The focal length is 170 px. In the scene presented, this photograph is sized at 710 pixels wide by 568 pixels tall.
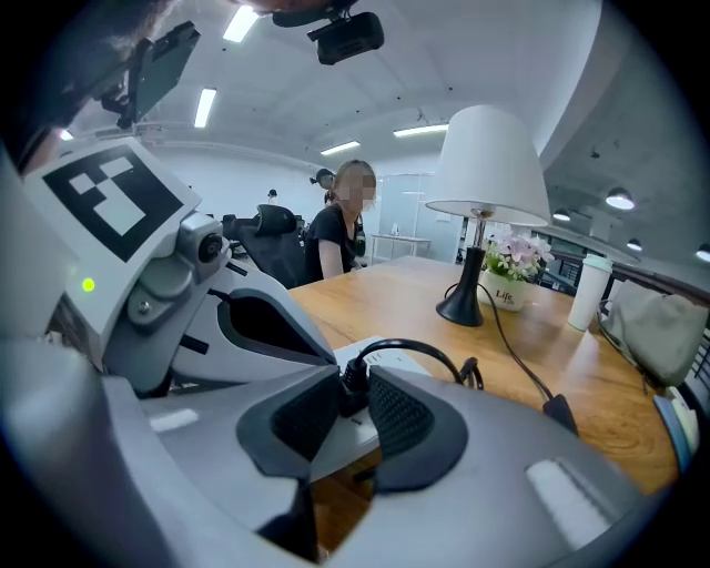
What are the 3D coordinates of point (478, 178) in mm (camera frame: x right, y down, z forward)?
(157, -134, 162)

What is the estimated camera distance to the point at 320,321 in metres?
0.26

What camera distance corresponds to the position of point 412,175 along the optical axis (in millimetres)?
3631

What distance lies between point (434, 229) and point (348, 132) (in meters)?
3.33

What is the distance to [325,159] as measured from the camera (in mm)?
4490

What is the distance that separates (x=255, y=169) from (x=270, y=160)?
48.6 cm

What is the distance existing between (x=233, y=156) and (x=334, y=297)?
5065 millimetres

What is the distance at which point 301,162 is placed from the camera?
4.10 metres

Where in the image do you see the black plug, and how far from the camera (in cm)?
[353,382], 9.9 cm

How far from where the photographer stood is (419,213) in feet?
12.39

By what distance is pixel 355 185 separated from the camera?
0.64m

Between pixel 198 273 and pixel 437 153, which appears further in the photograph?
pixel 437 153

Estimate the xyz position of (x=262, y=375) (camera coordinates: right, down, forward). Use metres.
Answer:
(-0.049, 0.049, 0.077)

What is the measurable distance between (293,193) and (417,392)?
537.0cm

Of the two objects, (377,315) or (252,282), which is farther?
(377,315)

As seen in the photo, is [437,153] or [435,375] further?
[437,153]

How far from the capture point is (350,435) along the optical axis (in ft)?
0.28

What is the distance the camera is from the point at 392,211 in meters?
4.09
